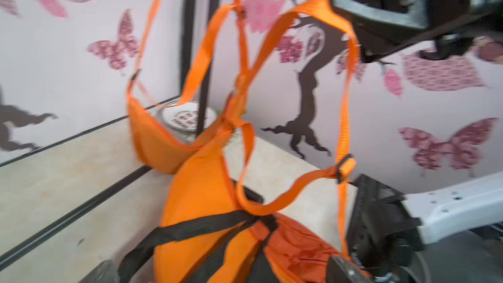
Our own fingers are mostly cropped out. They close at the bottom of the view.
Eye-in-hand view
Tell me which way, left or right, the TCP should go for the small orange sling bag at (145, 125).
A. left B. right
=> A
From the camera, how far is the small orange sling bag at (145, 125)?
A. 155.9 centimeters B. 36.6 centimeters C. 17.7 centimeters D. 75.5 centimeters
=> B
